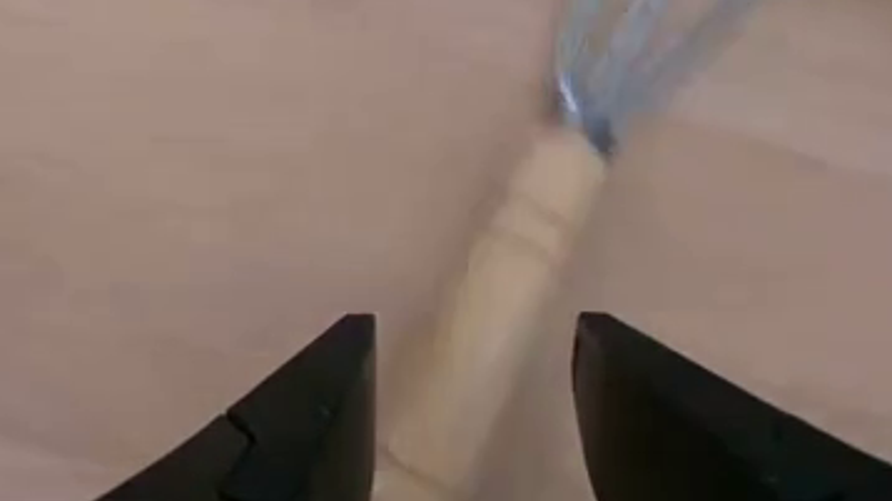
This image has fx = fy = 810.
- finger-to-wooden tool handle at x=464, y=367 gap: 3 centimetres.
